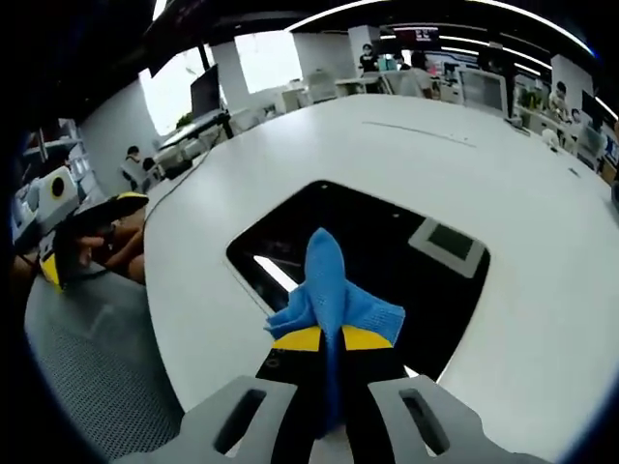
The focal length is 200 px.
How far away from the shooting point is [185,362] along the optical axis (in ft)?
0.403

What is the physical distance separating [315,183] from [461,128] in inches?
18.16

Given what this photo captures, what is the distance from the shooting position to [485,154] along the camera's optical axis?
0.926 feet

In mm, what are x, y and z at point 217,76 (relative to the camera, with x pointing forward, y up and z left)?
(572, 662, 429)

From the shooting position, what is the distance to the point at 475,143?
32.0 cm

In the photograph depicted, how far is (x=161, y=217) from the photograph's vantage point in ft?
1.061

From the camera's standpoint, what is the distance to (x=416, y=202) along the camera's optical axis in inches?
8.35

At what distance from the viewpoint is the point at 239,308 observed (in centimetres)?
15.8

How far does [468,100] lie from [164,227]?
198.5 centimetres

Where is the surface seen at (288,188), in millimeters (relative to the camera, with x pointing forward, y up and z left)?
(280, 67, 45)

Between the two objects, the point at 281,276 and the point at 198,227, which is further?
the point at 198,227

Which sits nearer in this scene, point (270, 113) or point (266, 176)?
point (266, 176)

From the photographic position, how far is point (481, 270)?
13.1 cm

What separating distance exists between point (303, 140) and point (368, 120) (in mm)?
202

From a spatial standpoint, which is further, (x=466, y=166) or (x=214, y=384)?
(x=466, y=166)

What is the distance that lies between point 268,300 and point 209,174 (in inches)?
15.45

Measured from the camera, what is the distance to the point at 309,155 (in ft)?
1.164
